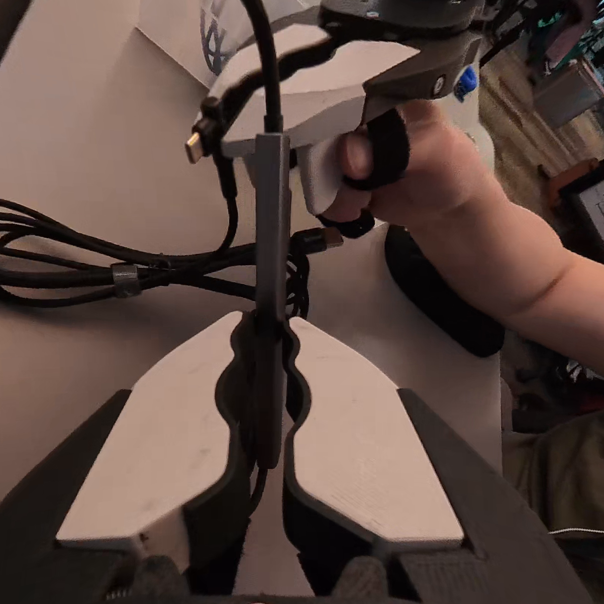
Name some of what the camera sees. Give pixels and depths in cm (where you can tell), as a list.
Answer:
- grey hub (271, 204): 12.5 cm
- coiled black cable (38, 252)

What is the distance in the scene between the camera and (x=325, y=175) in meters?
0.186

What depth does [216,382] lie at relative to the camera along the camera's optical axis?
0.093m

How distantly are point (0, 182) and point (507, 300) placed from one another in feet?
1.371

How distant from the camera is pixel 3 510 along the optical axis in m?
0.060

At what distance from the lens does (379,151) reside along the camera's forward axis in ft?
0.614

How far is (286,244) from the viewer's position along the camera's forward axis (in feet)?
0.424

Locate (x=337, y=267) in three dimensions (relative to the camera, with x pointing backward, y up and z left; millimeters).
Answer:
(-373, 28, -29)

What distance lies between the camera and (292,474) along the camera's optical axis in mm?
71

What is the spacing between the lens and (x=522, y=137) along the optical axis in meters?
3.376

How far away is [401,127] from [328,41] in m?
0.048

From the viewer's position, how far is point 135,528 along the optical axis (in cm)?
5.9

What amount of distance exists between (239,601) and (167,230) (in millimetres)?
257

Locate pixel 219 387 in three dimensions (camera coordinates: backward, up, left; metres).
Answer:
(-0.092, -0.021, 0.020)
